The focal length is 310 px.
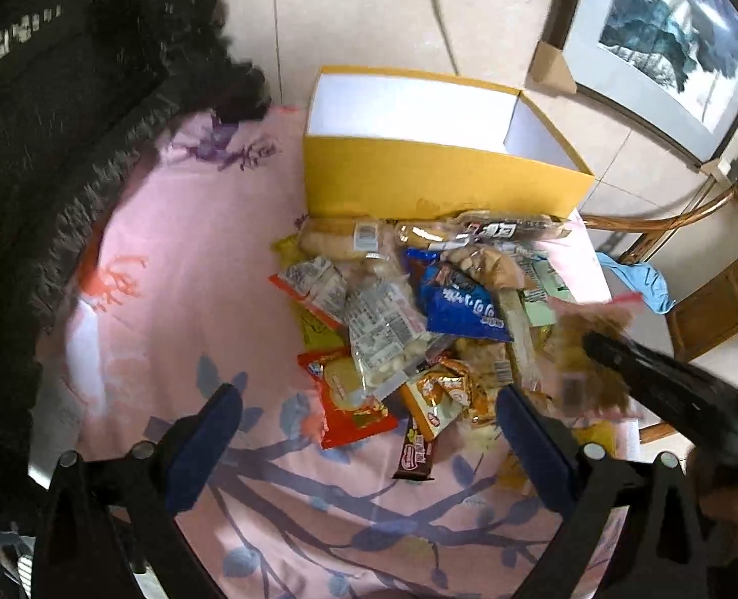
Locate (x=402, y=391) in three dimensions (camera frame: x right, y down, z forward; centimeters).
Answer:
(2.7, 7.6, 24.8)

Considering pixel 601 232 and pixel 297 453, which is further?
pixel 601 232

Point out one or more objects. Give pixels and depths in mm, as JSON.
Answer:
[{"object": "open yellow box", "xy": [439, 188], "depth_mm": 300}, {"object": "red packet", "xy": [353, 400], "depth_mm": 234}]

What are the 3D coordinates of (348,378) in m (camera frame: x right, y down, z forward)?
(-0.016, 0.063, 0.242)

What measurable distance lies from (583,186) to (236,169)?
1.513ft

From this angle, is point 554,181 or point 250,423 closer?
point 250,423

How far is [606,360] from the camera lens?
0.157 m

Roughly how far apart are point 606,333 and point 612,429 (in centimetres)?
14.0

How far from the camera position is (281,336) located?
0.932ft

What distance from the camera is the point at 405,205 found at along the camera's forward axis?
0.323m

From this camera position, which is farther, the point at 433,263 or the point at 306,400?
the point at 433,263

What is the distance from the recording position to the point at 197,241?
1.088 feet

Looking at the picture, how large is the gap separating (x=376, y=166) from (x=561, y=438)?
0.268 metres

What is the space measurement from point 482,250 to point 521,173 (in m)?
0.096

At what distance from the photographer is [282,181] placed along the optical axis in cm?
38.7

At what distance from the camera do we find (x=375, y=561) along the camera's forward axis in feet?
0.625

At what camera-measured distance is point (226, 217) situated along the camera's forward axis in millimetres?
352

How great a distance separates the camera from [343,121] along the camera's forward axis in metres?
0.443
